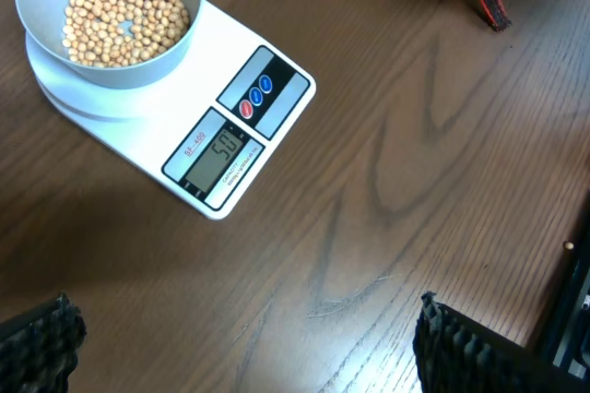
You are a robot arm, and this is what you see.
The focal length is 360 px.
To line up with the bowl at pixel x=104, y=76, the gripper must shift left.
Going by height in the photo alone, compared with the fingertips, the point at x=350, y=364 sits lower.
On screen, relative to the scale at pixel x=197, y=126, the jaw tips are lower.
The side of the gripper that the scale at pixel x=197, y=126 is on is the left.
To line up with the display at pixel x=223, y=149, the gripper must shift left.
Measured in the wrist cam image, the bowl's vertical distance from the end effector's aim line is 0.042 m up.
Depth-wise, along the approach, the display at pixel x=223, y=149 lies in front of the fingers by 0.200 m.
